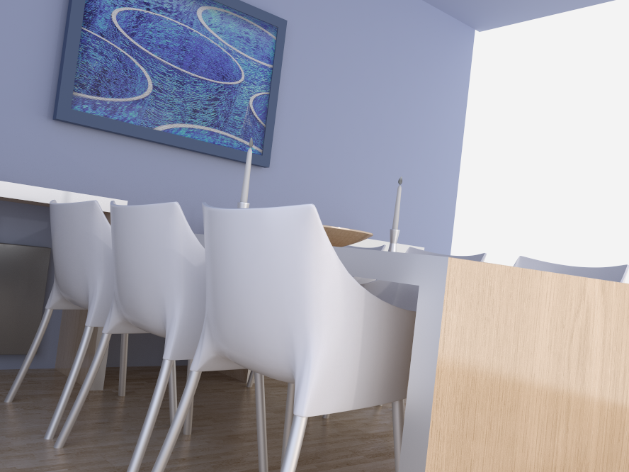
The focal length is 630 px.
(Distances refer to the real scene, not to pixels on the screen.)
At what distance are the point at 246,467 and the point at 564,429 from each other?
3.17 ft

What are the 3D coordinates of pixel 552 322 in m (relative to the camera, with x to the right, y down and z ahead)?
(0.60, 0.22, 1.57)

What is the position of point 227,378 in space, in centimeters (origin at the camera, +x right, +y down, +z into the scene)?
(-46, 75, 334)

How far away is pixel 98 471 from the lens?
5.97 feet

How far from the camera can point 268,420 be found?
8.48 ft

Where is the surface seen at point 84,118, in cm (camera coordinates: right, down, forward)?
(-111, -57, 305)

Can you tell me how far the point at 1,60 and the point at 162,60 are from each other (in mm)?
770

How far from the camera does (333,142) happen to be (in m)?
4.19

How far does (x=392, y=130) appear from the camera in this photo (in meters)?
4.55

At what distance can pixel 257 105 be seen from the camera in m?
3.70

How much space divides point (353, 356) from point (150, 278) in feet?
2.29

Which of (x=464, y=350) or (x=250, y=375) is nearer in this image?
(x=464, y=350)

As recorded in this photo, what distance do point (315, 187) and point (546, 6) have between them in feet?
7.19

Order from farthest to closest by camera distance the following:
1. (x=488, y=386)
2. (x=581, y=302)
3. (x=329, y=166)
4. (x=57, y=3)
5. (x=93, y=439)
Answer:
(x=329, y=166)
(x=57, y=3)
(x=93, y=439)
(x=581, y=302)
(x=488, y=386)

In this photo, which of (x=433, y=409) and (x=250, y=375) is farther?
(x=250, y=375)

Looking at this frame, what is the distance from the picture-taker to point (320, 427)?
101 inches

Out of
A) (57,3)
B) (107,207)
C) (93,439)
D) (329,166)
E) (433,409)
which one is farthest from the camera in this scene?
(329,166)

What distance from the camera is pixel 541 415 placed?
156 centimetres

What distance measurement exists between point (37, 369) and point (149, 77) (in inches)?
61.1

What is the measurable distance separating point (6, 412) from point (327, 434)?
3.91 feet

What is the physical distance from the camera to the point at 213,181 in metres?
3.61

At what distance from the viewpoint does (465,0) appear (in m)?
4.60

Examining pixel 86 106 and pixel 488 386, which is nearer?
pixel 488 386
